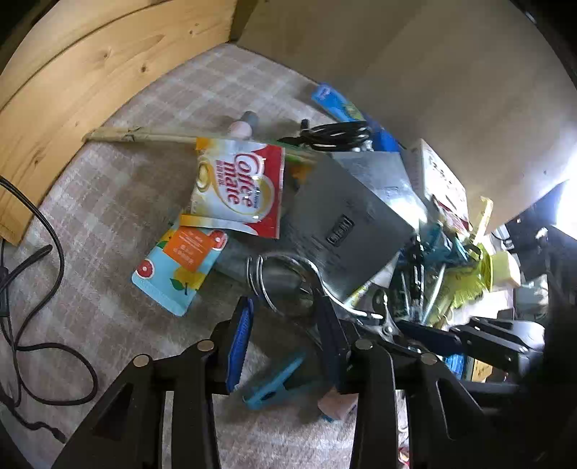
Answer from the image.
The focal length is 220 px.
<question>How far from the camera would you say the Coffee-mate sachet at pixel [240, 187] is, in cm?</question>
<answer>Depth: 12.3 centimetres.</answer>
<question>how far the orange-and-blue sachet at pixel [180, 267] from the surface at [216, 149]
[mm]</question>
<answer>About 72 millimetres apart.</answer>
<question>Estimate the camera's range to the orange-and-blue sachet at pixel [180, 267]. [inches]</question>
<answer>I'd estimate 4.4 inches.</answer>
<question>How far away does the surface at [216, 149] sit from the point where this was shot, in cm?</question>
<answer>Around 12.1 centimetres.</answer>
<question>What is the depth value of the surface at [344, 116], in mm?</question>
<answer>219 millimetres.</answer>
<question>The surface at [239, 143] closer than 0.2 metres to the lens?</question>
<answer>Yes.</answer>
